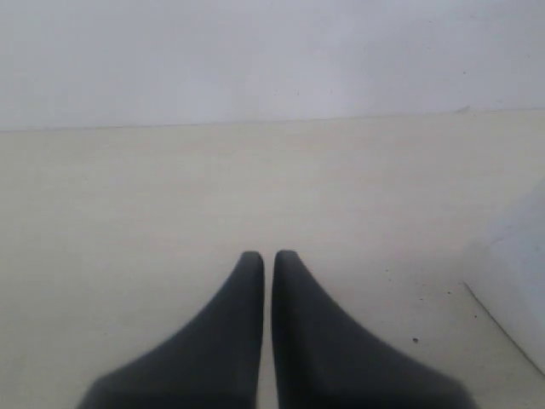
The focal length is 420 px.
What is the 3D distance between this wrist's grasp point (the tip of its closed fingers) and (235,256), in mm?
273

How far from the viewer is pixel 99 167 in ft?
1.836

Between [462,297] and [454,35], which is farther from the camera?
[454,35]

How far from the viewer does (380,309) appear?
1.051ft

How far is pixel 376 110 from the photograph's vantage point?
2.175 ft

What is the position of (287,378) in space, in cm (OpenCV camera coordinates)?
(0.3, 4.0, 8.8)

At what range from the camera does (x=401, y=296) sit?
0.327 m

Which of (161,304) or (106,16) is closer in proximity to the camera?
(161,304)

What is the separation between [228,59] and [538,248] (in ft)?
1.533

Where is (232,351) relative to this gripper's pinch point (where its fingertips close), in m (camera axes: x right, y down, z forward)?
(-0.008, -0.006, -0.054)

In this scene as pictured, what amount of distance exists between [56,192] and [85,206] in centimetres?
5.7

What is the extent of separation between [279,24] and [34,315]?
1.510 ft

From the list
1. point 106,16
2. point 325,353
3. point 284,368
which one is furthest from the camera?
point 106,16

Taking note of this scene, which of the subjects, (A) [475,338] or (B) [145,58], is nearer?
(A) [475,338]

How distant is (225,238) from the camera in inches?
16.29

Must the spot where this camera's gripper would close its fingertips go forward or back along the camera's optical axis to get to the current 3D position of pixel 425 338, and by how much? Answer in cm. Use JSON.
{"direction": "forward", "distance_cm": 17.7}

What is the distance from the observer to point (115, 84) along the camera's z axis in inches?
24.54

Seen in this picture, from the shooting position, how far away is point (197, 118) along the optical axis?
65.8 centimetres

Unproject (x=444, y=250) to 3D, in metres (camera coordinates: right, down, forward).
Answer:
(0.152, 0.057, 0.368)

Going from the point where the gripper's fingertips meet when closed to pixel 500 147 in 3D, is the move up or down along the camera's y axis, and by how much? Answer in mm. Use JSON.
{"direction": "up", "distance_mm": 80}

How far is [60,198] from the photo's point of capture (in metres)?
0.497

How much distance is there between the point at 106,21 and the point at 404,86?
0.440m

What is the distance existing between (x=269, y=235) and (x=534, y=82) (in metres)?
0.514

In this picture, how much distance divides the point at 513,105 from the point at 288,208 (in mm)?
449

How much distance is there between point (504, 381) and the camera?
26.9 centimetres

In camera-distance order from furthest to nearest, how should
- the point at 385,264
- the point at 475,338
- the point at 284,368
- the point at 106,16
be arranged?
the point at 106,16
the point at 385,264
the point at 475,338
the point at 284,368

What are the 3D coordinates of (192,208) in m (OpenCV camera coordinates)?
(-0.087, 0.026, 0.465)
